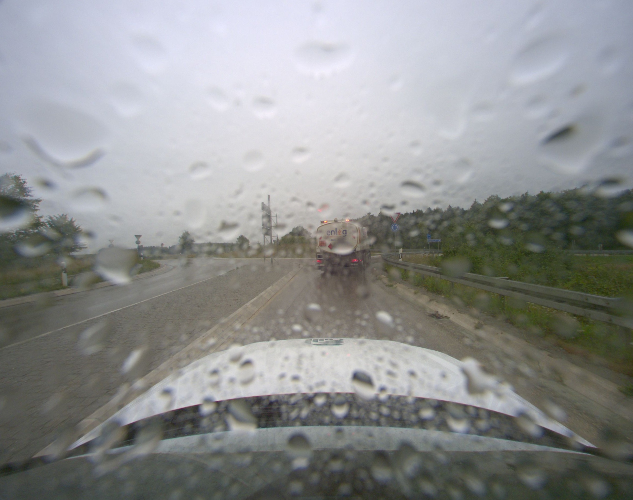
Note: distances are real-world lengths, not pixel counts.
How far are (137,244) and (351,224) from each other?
117ft

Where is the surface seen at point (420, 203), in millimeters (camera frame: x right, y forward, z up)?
(6905, 16473, 3065)

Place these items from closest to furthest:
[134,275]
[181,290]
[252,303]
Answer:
1. [252,303]
2. [181,290]
3. [134,275]

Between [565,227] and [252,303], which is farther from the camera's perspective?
[565,227]

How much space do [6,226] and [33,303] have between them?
11973 mm

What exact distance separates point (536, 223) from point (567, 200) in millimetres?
7428

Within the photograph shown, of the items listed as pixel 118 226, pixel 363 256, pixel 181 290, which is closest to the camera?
pixel 181 290

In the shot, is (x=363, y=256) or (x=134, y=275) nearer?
(x=363, y=256)

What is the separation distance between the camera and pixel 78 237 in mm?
30385

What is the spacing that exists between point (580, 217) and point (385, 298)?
202 ft

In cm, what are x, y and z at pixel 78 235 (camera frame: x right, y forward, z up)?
(-3130, 3050, 164)

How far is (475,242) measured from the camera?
14.5m

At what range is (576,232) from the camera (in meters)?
48.5

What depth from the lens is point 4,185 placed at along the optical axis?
570 inches

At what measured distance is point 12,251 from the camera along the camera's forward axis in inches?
606

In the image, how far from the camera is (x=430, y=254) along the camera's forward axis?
21658 mm

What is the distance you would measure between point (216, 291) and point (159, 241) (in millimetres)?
48820

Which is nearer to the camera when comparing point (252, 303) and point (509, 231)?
point (252, 303)

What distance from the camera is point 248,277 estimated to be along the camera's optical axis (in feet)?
35.2

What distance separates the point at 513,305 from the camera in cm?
480

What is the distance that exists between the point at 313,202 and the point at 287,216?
158 centimetres

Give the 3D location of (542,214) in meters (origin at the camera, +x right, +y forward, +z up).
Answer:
(43.73, 46.83, 6.70)

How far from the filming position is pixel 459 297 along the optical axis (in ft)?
19.2
